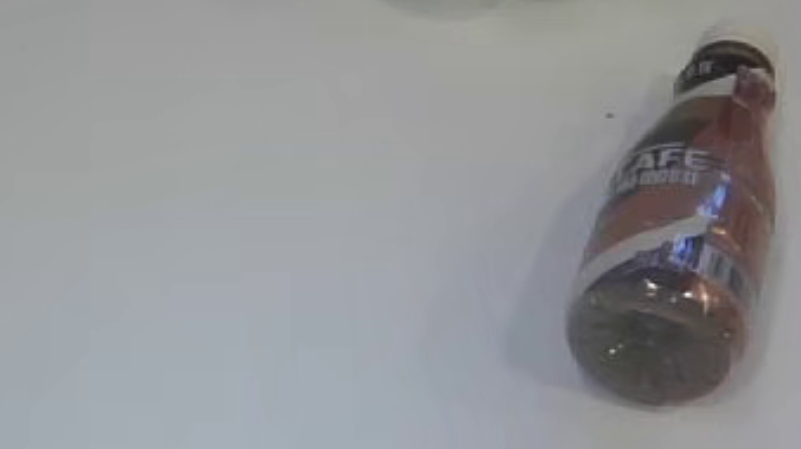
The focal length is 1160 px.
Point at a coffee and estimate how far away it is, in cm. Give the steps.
Location: (676, 244)
Endpoints: (605, 200), (769, 247)
Size in the image = √((769 - 605)² + (247 - 200)²) = 171 px
Physical size ≈ 5.5 cm
Distance from the camera = focal length × physical size / size in the image = 1160 × 5.5 / 171 = 37.3 cm
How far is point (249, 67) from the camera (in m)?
0.526
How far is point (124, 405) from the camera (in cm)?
41.8
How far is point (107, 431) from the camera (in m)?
0.411
